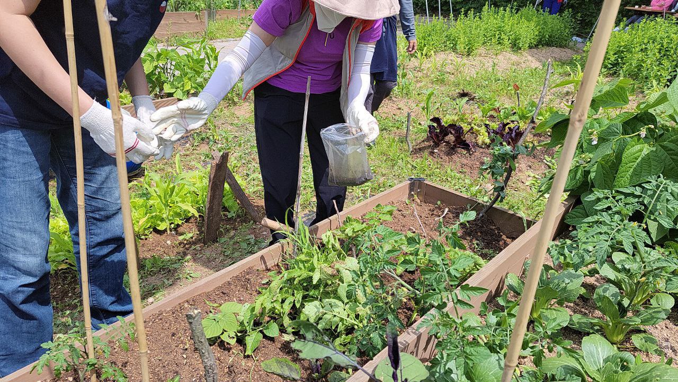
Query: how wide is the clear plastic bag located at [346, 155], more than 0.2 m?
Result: No.
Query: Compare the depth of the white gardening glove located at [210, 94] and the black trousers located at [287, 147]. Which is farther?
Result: The black trousers is the farther one.
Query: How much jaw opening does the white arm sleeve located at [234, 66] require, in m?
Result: Looks like 0.101 m.
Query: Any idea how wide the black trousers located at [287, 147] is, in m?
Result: Best guess: 0.325 m.
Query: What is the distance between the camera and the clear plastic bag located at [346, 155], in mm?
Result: Maybe 2069 mm.
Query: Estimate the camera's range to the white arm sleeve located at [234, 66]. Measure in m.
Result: Its depth is about 2.076 m.
